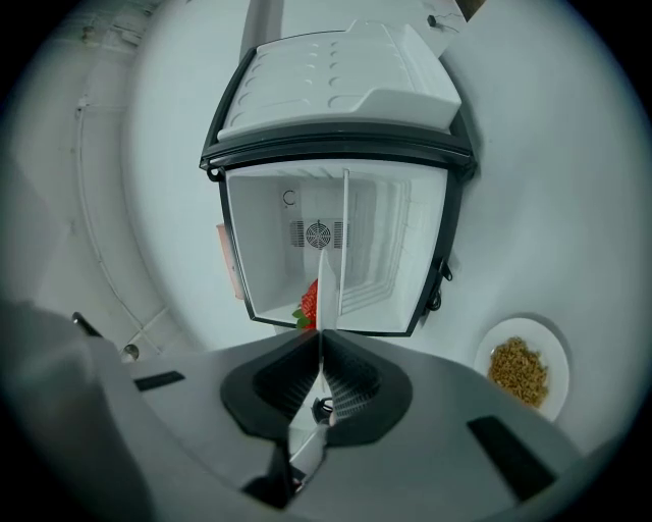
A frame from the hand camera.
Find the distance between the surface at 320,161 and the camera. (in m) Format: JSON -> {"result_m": 0.235}
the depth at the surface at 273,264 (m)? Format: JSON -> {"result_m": 0.482}
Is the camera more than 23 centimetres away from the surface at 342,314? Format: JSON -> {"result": true}
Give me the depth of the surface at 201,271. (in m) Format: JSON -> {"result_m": 0.970}
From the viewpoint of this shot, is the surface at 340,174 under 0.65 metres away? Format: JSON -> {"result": true}
